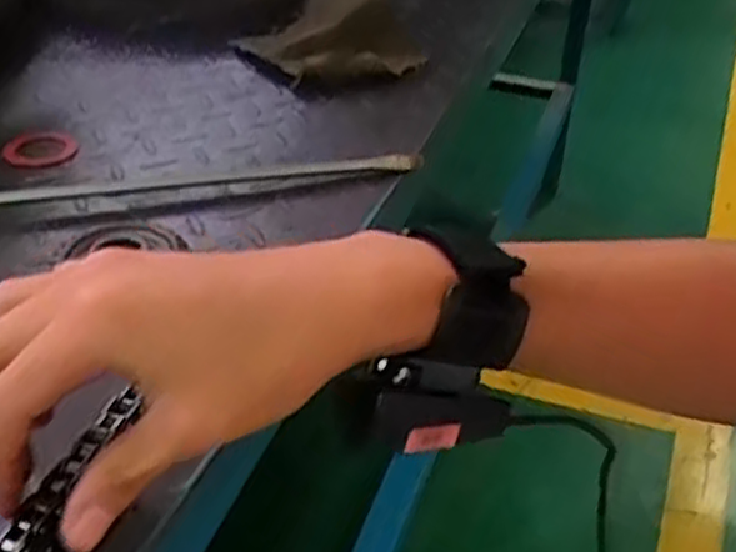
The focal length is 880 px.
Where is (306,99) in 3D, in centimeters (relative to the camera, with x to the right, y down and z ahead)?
(-4.5, -13.0, 65.0)

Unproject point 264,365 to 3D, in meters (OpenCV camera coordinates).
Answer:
(-0.036, 0.031, 0.308)

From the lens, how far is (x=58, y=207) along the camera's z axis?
1.721ft

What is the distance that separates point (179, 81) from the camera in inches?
26.46

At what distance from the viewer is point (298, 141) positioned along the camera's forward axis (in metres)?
0.596

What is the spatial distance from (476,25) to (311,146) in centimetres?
29.5

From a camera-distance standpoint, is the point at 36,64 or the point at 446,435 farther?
the point at 36,64

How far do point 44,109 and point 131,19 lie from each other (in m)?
0.169

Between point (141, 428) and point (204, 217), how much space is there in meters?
0.228

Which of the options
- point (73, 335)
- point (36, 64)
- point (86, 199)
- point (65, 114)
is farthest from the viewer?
point (36, 64)

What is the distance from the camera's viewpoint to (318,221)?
512 millimetres

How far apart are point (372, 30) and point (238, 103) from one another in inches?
5.16

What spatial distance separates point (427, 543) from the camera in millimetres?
1060

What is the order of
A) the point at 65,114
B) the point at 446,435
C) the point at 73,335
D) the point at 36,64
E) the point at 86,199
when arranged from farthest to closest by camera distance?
the point at 36,64, the point at 65,114, the point at 86,199, the point at 446,435, the point at 73,335

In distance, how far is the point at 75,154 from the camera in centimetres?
57.9

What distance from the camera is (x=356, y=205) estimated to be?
525mm

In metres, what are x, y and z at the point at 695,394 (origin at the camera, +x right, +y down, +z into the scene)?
(0.143, 0.052, 0.379)

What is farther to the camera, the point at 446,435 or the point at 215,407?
the point at 446,435

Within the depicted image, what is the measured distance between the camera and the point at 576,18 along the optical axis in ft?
4.703

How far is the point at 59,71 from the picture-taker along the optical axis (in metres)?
0.678

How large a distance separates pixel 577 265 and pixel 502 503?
76.4 cm

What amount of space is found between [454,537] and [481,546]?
0.035 metres

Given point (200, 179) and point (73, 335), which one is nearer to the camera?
point (73, 335)
